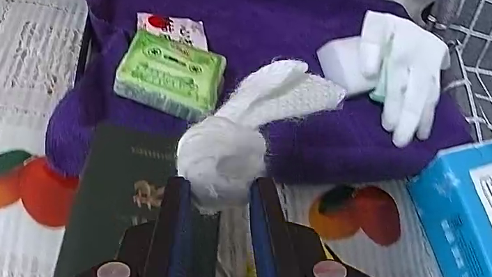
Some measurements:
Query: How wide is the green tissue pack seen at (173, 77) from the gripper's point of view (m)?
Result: 0.074 m
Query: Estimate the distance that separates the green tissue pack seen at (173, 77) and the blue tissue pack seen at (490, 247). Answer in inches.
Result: I'd say 10.5 in.
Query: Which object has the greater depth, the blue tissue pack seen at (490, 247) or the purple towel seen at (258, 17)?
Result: The farther one is the purple towel.
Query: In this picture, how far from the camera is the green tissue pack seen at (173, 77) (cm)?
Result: About 30.7 cm from the camera.
